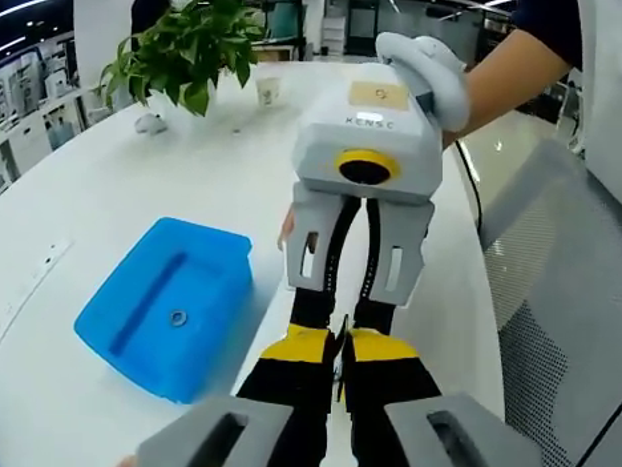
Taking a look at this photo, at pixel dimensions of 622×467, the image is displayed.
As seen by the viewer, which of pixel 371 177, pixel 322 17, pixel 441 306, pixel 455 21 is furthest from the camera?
pixel 322 17

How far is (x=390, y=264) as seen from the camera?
15.2 cm

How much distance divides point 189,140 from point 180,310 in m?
0.46

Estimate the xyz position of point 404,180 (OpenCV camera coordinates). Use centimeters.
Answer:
(4.2, -2.4, 12.0)

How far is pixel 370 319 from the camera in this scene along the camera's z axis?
0.15 m

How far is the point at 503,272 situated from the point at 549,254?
0.232ft

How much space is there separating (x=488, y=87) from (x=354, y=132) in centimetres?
19.2

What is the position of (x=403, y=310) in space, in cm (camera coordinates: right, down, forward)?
(8.8, 7.7, 25.6)

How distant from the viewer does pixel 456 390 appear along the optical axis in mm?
188

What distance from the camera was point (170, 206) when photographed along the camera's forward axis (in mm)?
390

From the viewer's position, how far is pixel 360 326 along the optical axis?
14.8cm

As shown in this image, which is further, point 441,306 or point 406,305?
point 441,306

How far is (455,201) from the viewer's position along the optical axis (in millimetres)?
389

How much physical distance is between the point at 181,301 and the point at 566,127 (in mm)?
5775

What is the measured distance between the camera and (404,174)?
0.382 feet

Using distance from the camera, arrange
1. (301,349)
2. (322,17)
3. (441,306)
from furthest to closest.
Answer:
(322,17), (441,306), (301,349)

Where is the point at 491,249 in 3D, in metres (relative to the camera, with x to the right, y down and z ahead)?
(0.239, 0.027, 0.319)

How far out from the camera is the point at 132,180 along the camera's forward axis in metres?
0.45

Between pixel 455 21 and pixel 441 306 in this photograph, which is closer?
pixel 441 306

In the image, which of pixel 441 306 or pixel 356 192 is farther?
pixel 441 306

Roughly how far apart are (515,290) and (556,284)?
0.187ft

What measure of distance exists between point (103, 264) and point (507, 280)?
20.13 inches

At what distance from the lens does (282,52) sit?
7.894 ft
